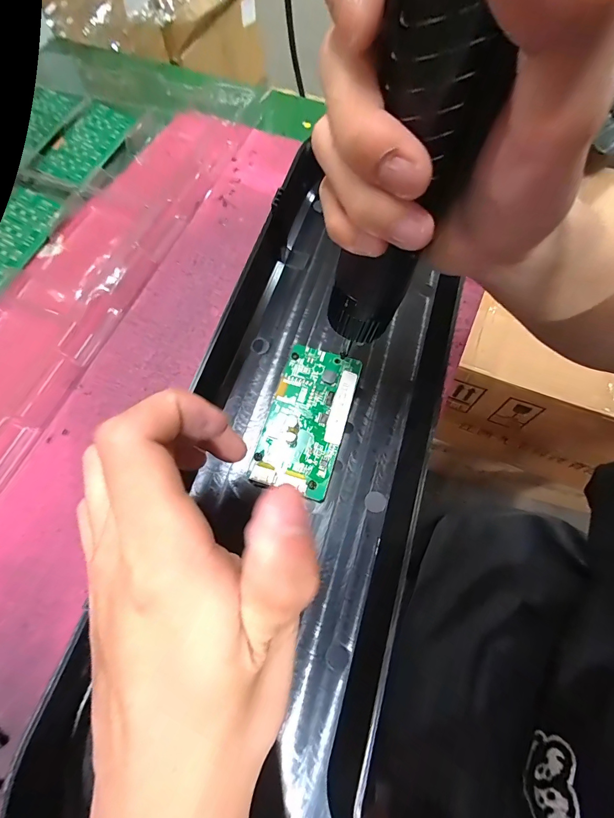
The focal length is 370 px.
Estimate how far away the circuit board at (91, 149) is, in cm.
34.5
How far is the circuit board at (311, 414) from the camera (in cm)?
23.4
